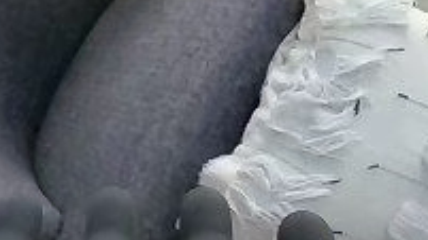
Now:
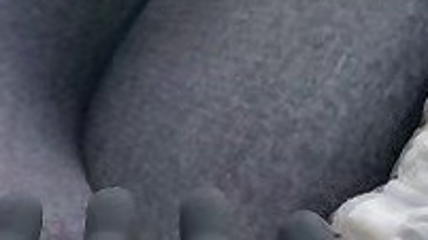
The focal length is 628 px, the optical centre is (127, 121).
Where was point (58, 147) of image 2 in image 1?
[11, 155]
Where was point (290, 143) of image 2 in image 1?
[170, 125]
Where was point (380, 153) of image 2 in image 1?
[235, 129]
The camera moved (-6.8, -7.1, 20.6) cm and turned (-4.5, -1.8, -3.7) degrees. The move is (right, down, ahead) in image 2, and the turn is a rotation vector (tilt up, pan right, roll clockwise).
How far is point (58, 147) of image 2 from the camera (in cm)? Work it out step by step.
In image 1: (11, 155)
Lens distortion: small
Without the rotation = (11, 155) rotated by (4.5, 1.8, 3.7) degrees = (31, 99)
Shift in y = 99 - 147 = -48 px
Pixels from centre = 99 - 121 = -22 px
Depth = (focal length * move down - pixels from centre * move ahead) / shift = (628 * (-7.1) - (-22) * 20.6) / (-48) = (-4458.8 - (-453.2)) / (-48) = -4005.6 / (-48) = 83.5 cm
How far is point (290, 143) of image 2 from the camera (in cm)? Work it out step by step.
In image 1: (170, 125)
Lens distortion: small
Without the rotation = (170, 125) rotated by (4.5, 1.8, 3.7) degrees = (191, 79)
Shift in x = 191 - 290 = -99 px
Pixels from centre = 191 - 127 = 64 px
Depth = (focal length * move right - pixels from centre * move ahead) / shift = (628 * (-6.8) - 64 * 20.6) / (-99) = (-4270.4 - 1318.4) / (-99) = -5588.8 / (-99) = 56.5 cm
